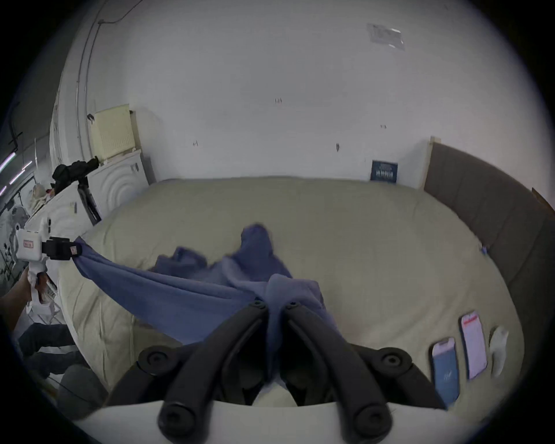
Operator: which of point x=338, y=223 and point x=196, y=105 does the camera see from farther away
Robot: point x=196, y=105
Operator: From the camera, how far is point x=153, y=264? (Unit: centimeters) No need to be exact.
Robot: 37 cm
Operator: which one closer to camera, point x=215, y=166 or point x=302, y=277?
Robot: point x=302, y=277
Operator: So is point x=246, y=175 further from the camera than 60 cm, would you say? Write 1 for yes and 0 for no.
Robot: 1
